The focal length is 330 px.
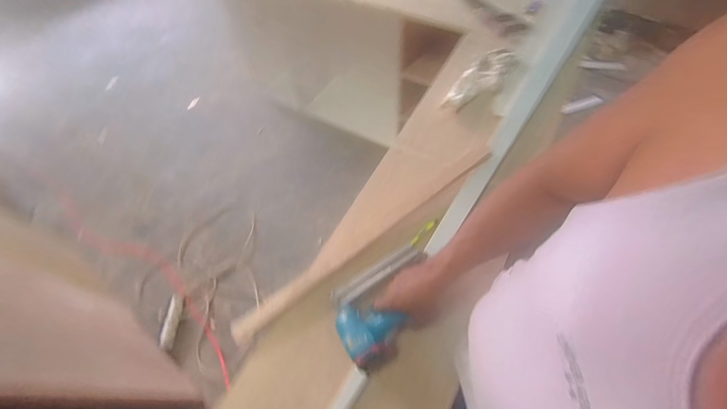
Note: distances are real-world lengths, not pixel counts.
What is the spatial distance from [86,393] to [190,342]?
56.1 cm

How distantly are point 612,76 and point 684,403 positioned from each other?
254.0 cm

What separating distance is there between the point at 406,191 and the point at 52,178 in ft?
6.77

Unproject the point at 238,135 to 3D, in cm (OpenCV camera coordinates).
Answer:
(-81.0, -44.5, 212.4)

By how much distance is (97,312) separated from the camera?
1.23 m

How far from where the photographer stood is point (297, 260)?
1.56 metres

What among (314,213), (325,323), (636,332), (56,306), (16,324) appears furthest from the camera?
(314,213)

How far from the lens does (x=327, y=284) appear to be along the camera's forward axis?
2.261 ft

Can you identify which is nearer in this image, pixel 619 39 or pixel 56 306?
pixel 56 306

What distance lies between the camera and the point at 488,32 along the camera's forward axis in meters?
1.08

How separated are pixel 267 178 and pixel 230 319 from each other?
83.2cm

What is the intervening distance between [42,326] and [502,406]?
4.216ft

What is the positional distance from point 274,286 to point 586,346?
1.43 meters

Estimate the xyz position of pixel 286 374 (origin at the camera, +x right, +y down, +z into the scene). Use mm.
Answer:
(-148, 328, 632)

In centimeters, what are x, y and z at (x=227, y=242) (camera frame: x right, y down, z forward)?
(-70.0, 19.5, 168.6)

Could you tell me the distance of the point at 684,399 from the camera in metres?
0.16

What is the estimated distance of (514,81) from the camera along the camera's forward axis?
96.0 centimetres

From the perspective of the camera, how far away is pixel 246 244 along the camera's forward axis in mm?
1698

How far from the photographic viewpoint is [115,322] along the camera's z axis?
1266 millimetres

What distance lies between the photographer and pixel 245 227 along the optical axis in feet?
5.71

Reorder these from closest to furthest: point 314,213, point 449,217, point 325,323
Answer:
point 325,323 < point 449,217 < point 314,213

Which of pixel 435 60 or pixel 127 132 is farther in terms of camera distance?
pixel 127 132

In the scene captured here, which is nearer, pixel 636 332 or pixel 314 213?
pixel 636 332
